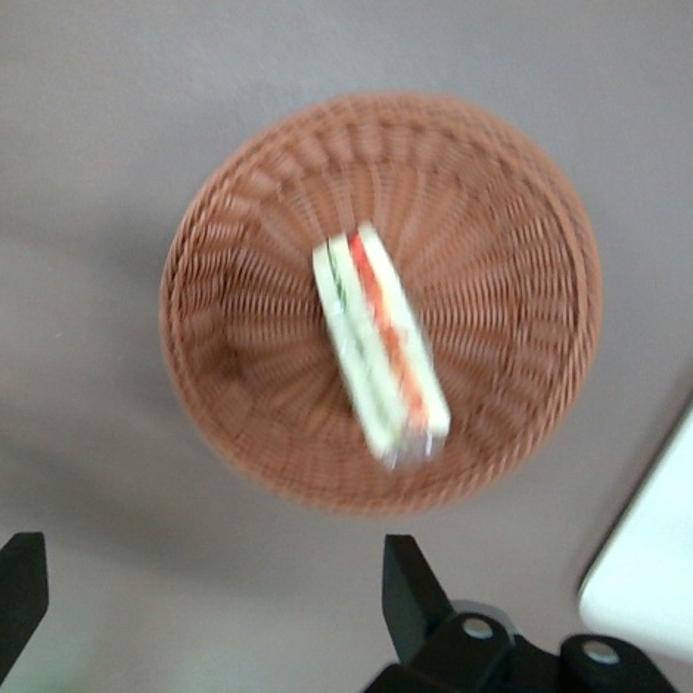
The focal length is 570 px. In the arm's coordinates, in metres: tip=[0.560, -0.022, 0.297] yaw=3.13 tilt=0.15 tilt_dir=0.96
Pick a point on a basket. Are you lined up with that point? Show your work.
Basket: pixel (214, 366)
Where the gripper would land: (275, 321)
Offset right in the image ~ -0.046 m
Offset up in the image ~ -0.033 m
Image right, in the arm's axes = (cos(yaw), sin(yaw)) = (cos(3.13), sin(3.13)) = (-1.000, 0.012)
Image up, in the arm's axes = (-sin(yaw), cos(yaw)) = (-0.012, -1.000)
Move = offset right * image right + offset up * image up = -0.046 * (-1.000, 0.012) + (-0.033) * (-0.012, -1.000) = (0.046, 0.032) m
New position = tip + move = (0.560, -0.022) + (0.046, 0.032) = (0.606, 0.010) m
Distance to move = sqrt(0.046**2 + 0.032**2) = 0.056 m
Lined up (within 0.02 m)? 0.056 >= 0.02, so no
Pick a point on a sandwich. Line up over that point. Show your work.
Sandwich: pixel (381, 344)
Where the gripper would land: (275, 321)
Offset right in the image ~ 0.069 m
Offset up in the image ~ 0.005 m (as if seen from straight overhead; perspective puts the point's pixel below the landing spot)
Image right, in the arm's axes = (cos(yaw), sin(yaw)) = (cos(3.13), sin(3.13)) = (-1.000, 0.012)
Image up, in the arm's axes = (-sin(yaw), cos(yaw)) = (-0.012, -1.000)
Move = offset right * image right + offset up * image up = 0.069 * (-1.000, 0.012) + 0.005 * (-0.012, -1.000) = (-0.069, -0.004) m
New position = tip + move = (0.560, -0.022) + (-0.069, -0.004) = (0.491, -0.026) m
Distance to move = sqrt((-0.069)**2 + (-0.004)**2) = 0.069 m
Already lined up (within 0.02 m)? 0.069 >= 0.02, so no
